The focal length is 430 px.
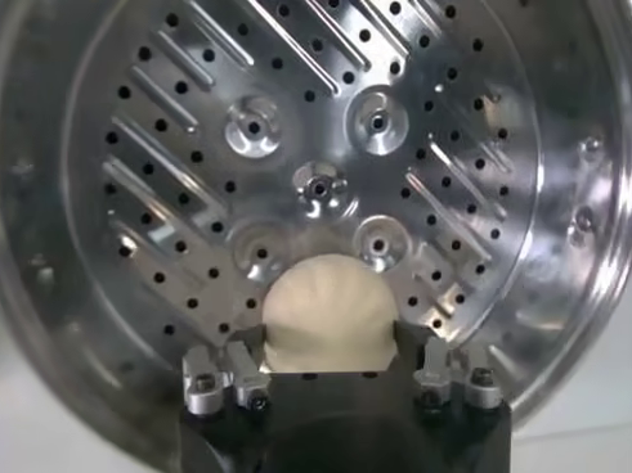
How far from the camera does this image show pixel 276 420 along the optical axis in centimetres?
13.8

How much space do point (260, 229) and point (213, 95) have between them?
0.260ft

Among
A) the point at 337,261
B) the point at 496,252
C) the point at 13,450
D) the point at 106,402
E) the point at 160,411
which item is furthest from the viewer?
the point at 13,450

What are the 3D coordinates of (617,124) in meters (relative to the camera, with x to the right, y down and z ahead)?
(0.149, -0.056, 0.206)

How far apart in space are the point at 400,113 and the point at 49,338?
212 mm

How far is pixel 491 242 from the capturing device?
0.271 meters

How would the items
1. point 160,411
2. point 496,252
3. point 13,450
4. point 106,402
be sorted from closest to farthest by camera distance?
point 106,402, point 160,411, point 496,252, point 13,450

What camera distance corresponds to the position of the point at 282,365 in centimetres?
23.9

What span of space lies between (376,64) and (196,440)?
0.210 metres

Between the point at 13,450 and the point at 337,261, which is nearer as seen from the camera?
the point at 337,261

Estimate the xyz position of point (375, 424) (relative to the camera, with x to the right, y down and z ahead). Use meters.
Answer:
(0.019, 0.060, 0.133)

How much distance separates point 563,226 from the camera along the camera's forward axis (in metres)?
0.248

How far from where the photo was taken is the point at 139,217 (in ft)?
0.797

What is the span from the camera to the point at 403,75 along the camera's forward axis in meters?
0.247

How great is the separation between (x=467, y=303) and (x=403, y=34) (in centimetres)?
17.1

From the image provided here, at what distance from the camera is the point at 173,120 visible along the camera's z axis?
23.5 centimetres

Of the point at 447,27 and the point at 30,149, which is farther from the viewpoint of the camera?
the point at 447,27

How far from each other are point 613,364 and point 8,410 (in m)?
0.650

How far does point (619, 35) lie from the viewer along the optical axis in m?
0.188

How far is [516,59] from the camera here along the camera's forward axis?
252mm

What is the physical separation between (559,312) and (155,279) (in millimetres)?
232

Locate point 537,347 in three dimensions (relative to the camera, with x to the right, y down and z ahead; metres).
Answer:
(0.123, 0.062, 0.232)

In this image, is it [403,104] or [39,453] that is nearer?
[403,104]
